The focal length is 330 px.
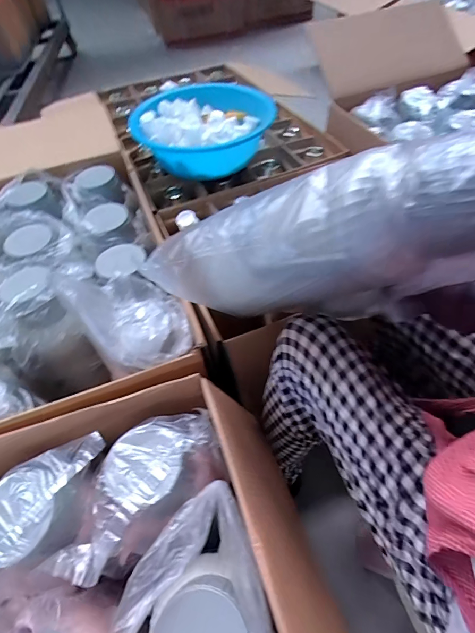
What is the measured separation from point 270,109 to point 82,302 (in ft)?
2.759

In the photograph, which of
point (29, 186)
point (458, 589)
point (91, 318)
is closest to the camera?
point (458, 589)

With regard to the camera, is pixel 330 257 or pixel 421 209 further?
pixel 330 257

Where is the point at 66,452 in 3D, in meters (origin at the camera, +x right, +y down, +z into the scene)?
(-0.215, 0.171, 0.417)

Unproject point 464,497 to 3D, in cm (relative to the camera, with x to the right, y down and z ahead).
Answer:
(16.0, 12.8, 23.4)

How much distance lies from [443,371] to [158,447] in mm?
414

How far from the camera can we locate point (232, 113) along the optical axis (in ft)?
3.126

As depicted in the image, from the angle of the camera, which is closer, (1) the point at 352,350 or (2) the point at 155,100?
(1) the point at 352,350

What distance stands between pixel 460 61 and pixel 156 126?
1.194 m

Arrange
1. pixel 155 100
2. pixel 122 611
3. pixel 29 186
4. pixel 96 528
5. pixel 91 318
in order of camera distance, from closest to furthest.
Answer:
pixel 122 611, pixel 96 528, pixel 91 318, pixel 29 186, pixel 155 100

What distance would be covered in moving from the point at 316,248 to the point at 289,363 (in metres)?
0.176

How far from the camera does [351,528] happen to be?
696 mm

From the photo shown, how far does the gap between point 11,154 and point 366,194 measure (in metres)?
1.156

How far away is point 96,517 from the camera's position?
1.272ft

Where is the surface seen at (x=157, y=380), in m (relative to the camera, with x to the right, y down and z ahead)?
(-0.122, 0.098, 0.507)

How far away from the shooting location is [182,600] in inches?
13.65

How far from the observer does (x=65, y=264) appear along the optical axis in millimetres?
665

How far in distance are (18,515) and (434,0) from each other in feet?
5.378

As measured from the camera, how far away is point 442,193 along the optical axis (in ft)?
0.883

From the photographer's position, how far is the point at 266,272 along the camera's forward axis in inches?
16.08

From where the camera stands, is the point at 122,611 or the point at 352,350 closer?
the point at 122,611

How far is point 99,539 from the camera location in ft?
1.246

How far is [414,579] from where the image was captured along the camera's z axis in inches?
13.88
